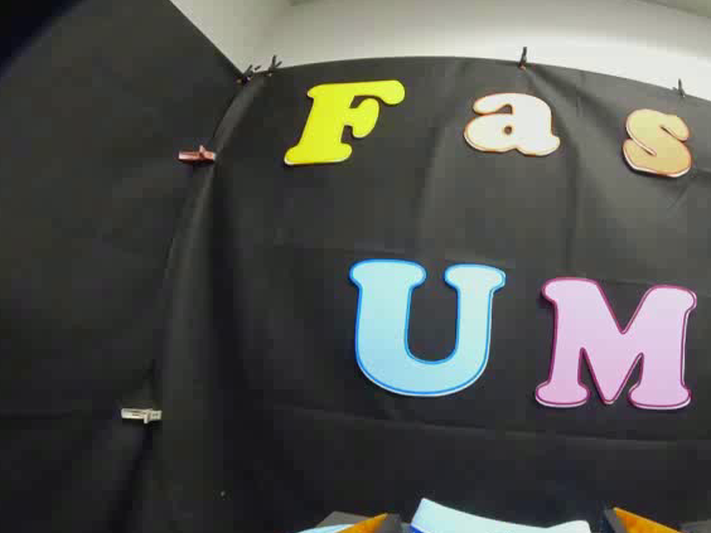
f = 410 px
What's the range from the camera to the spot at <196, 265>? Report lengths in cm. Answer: 102.2
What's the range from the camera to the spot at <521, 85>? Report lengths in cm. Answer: 97.2
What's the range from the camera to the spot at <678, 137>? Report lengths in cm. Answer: 81.6
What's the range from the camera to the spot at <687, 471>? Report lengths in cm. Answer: 56.9
